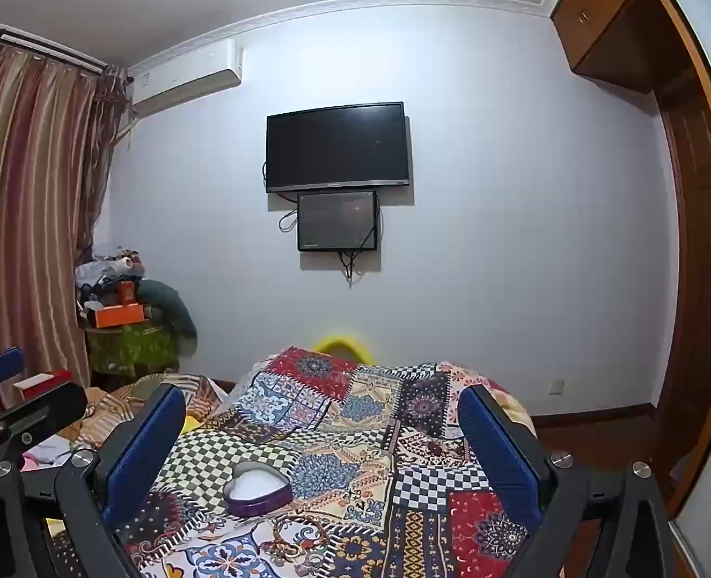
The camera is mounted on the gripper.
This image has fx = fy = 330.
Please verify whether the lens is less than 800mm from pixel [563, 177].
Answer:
No
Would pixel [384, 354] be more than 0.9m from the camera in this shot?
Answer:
Yes
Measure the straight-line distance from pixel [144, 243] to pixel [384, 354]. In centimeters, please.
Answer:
Approximately 166.8cm.
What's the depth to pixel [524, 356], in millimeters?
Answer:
About 1565mm.
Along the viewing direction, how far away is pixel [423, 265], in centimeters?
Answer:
160.2cm, roughly.
